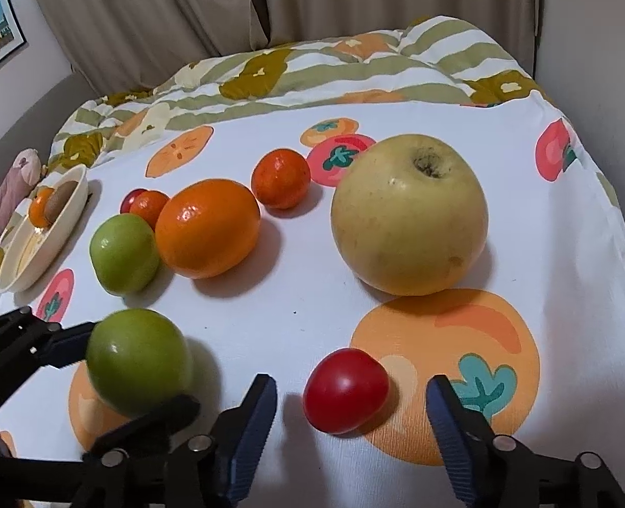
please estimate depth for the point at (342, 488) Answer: 99 millimetres
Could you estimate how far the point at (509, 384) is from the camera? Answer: 105 millimetres
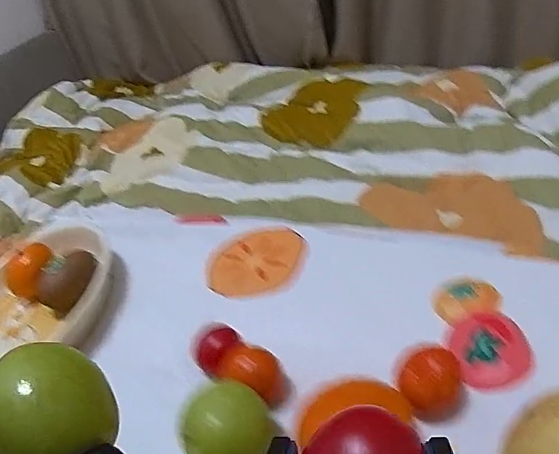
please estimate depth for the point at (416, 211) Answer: 654 millimetres
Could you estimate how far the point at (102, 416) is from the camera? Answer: 139 millimetres
